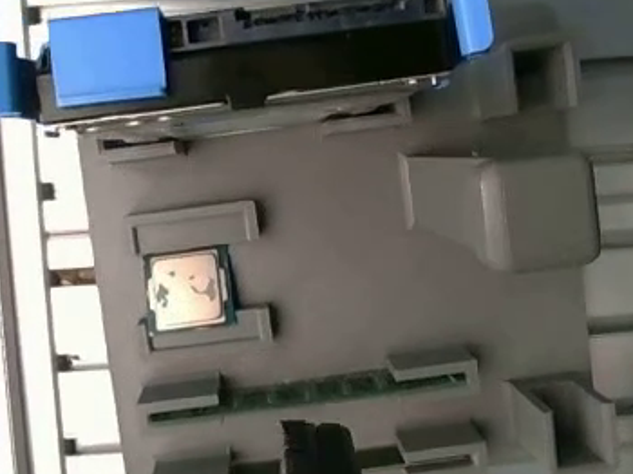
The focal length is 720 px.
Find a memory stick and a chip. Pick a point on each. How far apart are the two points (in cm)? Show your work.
Memory stick: at (306, 393), depth ≈ 30.9 cm
Chip: at (187, 290), depth ≈ 30.9 cm
Gap in the image plane ≈ 6.8 cm
Depth gap = 30.9 - 30.9 = 0.0 cm
Distance = √(gap in the image plane² + depth gap²) = √(6.8² + 0.0²) = 6.8 cm
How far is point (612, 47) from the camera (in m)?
0.322
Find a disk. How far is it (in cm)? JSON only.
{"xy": [286, 42], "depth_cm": 16.7}
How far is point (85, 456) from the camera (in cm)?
33.0
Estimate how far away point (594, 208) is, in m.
0.181
